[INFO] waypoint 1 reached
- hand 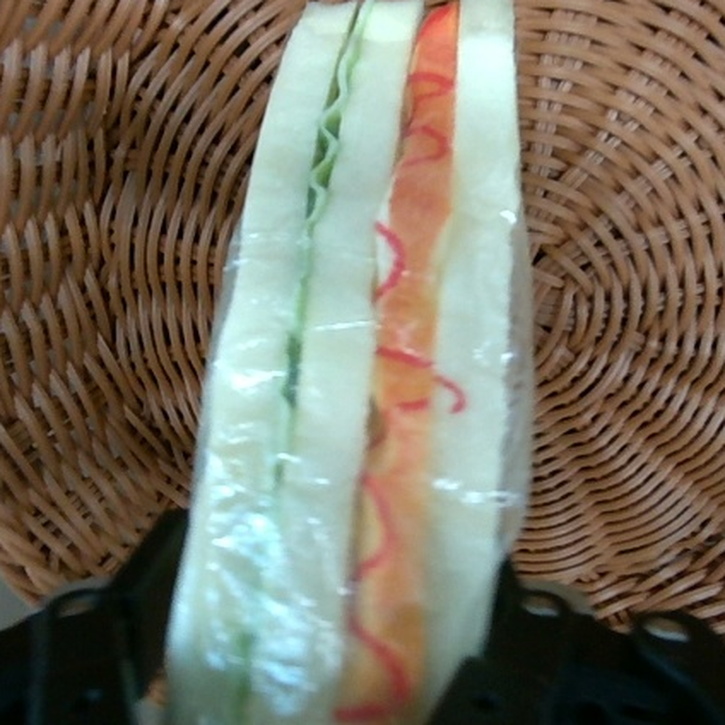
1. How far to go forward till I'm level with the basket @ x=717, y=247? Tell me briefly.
Looks like 2.5 centimetres.
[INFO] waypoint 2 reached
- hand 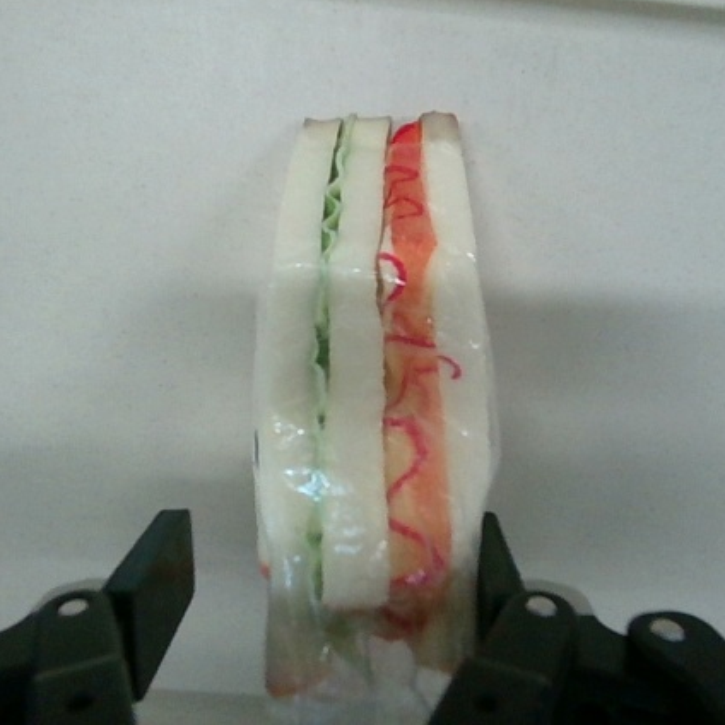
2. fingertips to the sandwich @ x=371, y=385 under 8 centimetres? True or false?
true
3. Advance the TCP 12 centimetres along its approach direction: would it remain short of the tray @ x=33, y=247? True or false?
false
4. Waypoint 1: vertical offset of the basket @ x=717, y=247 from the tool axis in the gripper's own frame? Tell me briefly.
Estimate: 7.0 centimetres up.
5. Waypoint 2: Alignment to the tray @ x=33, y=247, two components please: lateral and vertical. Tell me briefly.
Just 9.4 centimetres to the left and 6.8 centimetres up.
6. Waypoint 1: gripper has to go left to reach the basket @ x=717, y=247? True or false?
false
